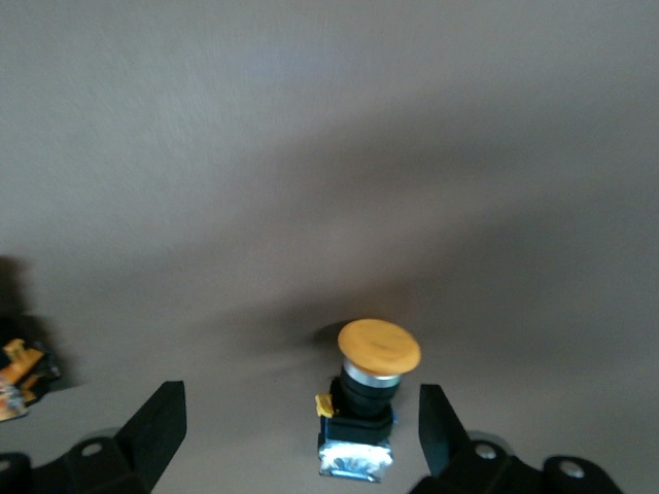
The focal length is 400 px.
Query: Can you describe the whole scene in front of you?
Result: I'm looking at a mostly empty grey surface with soft shadows across it. A push-button-like part with a round yellow-orange cap, a black body and a shiny clear end lies near the bottom centre, between my gripper's jaws. Another black and orange item is partly cut off at the left edge.
Query: I'd like the distance from the camera to the spot at pixel x=481, y=21. (in mm)
Result: Approx. 165 millimetres.
Query: Length of the straight line joining the spot at pixel x=570, y=331 and the spot at pixel x=481, y=21 in mm?
Result: Approx. 159 millimetres.
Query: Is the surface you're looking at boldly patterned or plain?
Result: Plain, with soft shadows
Query: Calculate the distance from the spot at pixel x=41, y=253 to the yellow button at x=370, y=396. (in mm)
Result: Approx. 172 millimetres.
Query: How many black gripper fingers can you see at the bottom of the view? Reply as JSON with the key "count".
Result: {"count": 2}
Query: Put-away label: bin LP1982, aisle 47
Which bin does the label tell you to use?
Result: Bin LP1982
Query: Looking at this photo, is the spot at pixel x=285, y=202 or the spot at pixel x=99, y=403 farther from where the picture was taken?
Result: The spot at pixel x=99, y=403.
